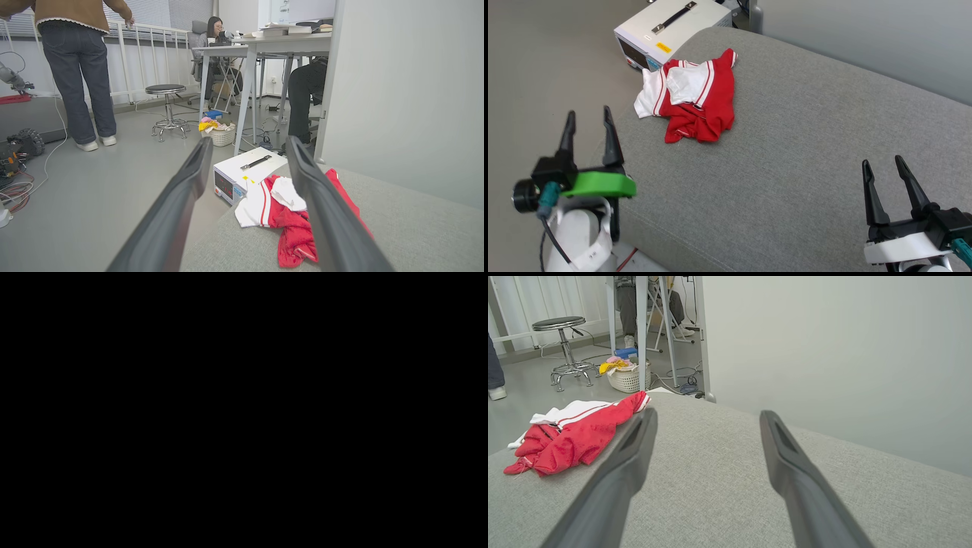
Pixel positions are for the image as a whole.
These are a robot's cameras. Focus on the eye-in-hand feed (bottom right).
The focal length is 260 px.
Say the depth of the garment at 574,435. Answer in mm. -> Roughly 338 mm
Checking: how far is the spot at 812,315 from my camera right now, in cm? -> Roughly 56.9 cm
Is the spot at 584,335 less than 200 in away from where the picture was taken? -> Yes
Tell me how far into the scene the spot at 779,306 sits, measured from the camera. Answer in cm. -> Roughly 60.2 cm
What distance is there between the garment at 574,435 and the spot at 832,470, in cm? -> Roughly 34.2 cm
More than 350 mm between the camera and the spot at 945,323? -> Yes
